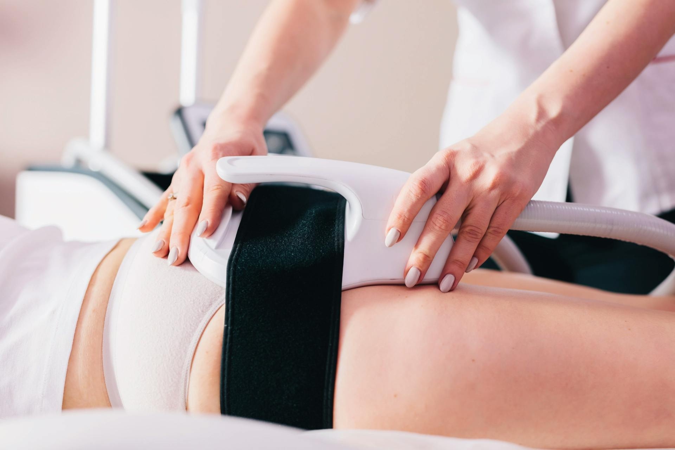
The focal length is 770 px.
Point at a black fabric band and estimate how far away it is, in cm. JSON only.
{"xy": [285, 307], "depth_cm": 61.7}
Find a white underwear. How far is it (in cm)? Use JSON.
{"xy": [154, 329], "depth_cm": 64.0}
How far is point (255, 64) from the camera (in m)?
0.942
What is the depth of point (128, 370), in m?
0.647
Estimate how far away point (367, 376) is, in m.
0.612
